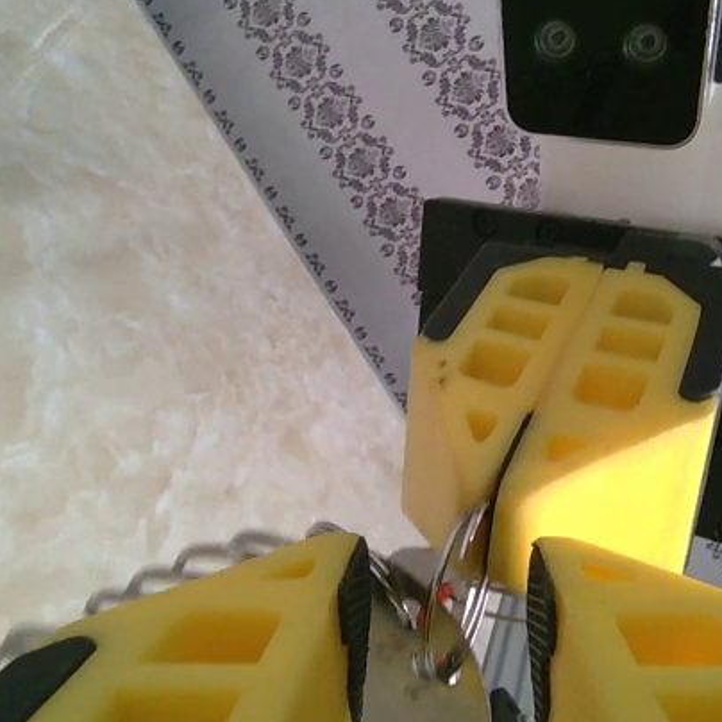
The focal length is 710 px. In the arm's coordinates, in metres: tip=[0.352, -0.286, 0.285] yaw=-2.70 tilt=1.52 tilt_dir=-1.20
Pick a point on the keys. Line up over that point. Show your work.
Keys: at (467, 567)
Where the gripper would land: (449, 569)
Offset right in the picture ≈ 0.004 m
Offset up in the picture ≈ 0.004 m
Picture right, in the arm's axes = (cos(yaw), sin(yaw)) = (cos(-2.70), sin(-2.70)) = (-0.904, -0.427)
Picture up, in the arm's axes = (-sin(yaw), cos(yaw)) = (0.427, -0.904)
Move = offset right · picture right + offset up · picture up = 0.004 · (-0.904, -0.427) + 0.004 · (0.427, -0.904) = (-0.002, -0.005) m
Goal = tip + move = (0.352, -0.286) + (-0.002, -0.005) = (0.350, -0.291) m
Length of the move = √((-0.002)² + (-0.005)²) = 0.005 m
Lined up to begin with (within 0.02 m)? 0.005 < 0.02, so yes
